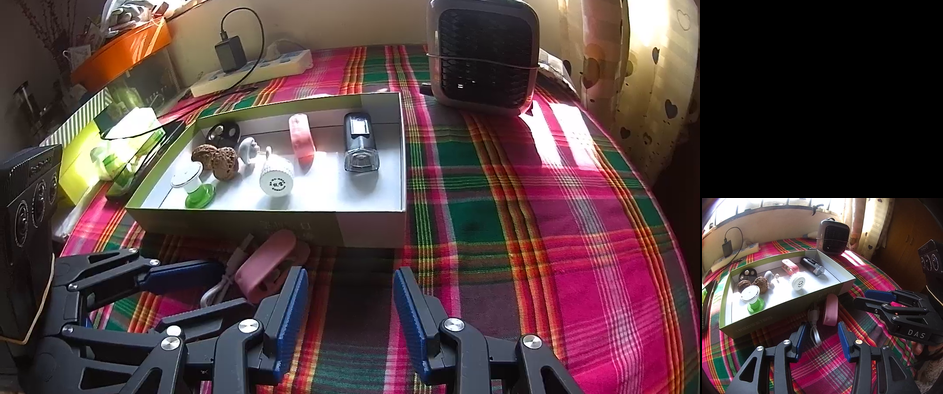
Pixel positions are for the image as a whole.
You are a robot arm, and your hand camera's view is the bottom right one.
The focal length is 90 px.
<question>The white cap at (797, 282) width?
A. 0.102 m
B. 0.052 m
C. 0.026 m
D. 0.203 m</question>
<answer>C</answer>
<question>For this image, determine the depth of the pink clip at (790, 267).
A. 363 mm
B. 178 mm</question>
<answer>B</answer>
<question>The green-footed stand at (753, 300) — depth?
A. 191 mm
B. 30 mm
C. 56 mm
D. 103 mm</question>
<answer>D</answer>
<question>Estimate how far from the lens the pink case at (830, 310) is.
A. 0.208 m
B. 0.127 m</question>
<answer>B</answer>
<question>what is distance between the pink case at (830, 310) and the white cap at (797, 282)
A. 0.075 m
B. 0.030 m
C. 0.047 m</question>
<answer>A</answer>
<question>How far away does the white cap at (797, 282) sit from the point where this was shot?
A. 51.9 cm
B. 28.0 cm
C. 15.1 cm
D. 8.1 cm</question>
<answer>C</answer>
